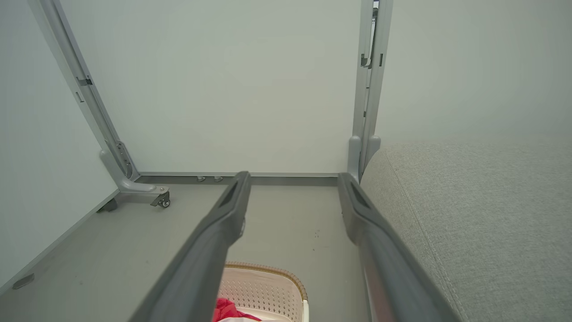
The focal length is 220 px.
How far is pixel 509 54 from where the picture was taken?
0.597 metres

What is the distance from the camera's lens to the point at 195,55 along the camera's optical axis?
717mm

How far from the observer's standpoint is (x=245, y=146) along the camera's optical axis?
86.5 cm

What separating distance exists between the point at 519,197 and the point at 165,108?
975 mm

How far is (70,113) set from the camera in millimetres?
701

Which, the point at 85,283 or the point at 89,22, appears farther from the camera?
the point at 89,22

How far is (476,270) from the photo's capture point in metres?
0.228

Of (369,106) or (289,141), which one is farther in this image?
(289,141)

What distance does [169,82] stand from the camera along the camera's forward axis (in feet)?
2.539

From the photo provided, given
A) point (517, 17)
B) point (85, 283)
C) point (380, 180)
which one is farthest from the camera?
point (85, 283)

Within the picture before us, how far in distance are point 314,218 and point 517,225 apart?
1.858 ft

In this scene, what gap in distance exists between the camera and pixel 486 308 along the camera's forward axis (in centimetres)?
19.9

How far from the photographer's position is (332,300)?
21.03 inches

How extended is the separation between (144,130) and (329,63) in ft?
2.500

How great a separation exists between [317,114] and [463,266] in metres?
0.602

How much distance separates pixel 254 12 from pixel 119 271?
885 millimetres

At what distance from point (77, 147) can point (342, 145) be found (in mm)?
926

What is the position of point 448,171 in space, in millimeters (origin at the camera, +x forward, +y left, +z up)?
(364, -277, -20)

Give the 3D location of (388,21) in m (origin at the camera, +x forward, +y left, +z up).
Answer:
(0.604, -0.291, 0.391)

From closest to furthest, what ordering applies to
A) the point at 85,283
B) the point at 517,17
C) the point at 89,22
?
the point at 517,17
the point at 85,283
the point at 89,22

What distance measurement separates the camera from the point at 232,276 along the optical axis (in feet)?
1.581

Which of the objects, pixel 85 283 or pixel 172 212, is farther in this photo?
pixel 172 212

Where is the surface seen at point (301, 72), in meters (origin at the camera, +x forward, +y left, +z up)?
(0.704, -0.054, 0.281)
